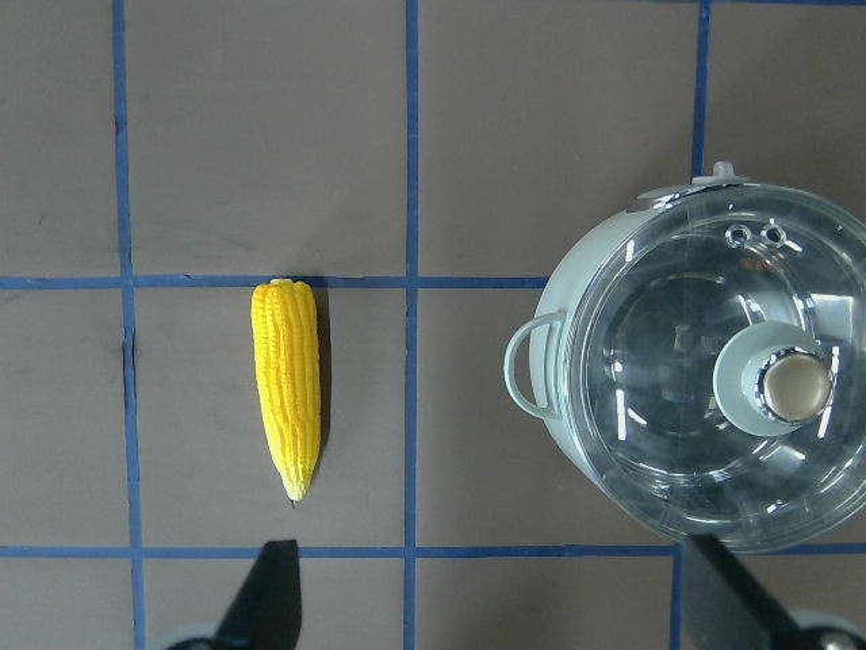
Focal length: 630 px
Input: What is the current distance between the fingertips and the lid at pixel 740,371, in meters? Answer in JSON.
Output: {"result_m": 0.269}
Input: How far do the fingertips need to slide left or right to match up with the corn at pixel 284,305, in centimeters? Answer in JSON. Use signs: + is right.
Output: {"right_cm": -13.1}
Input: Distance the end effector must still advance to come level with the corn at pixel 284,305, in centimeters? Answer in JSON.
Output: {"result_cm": 33.4}
